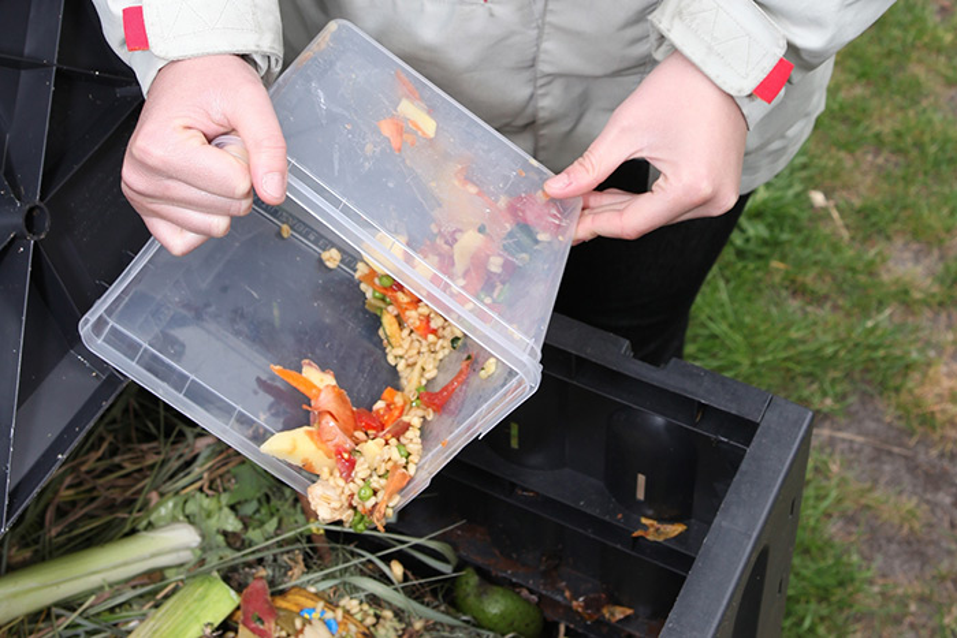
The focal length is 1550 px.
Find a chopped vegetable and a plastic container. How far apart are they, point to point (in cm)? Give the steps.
Chopped vegetable: at (300, 448), depth ≈ 97.7 cm
Plastic container: at (356, 211), depth ≈ 90.6 cm
Offset across the image ≈ 15.0 cm
Depth offset = 97.7 - 90.6 = 7.1 cm
Total distance = √(offset across the image² + depth offset²) = √(15.0² + 7.1²) = 16.6 cm
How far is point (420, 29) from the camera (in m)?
0.99
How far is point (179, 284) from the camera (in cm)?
99.4
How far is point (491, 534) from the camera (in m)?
1.16
